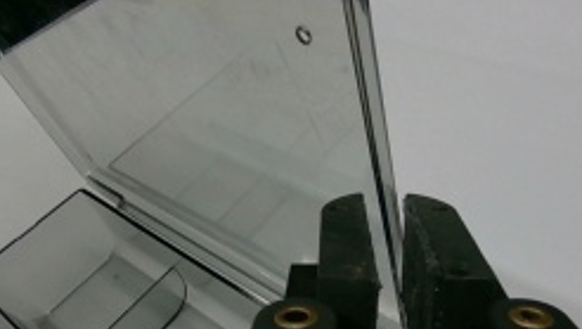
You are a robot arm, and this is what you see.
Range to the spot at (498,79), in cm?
Roughly 31.2 centimetres.
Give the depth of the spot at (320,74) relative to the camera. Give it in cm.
Somewhere near 8.2 centimetres.
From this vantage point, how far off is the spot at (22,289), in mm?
About 244 millimetres.
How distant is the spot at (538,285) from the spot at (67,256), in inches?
Straight line: 8.6 inches.
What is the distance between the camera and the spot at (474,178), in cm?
Roughly 25.8 centimetres from the viewpoint.
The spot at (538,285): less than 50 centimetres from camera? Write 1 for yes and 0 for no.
1
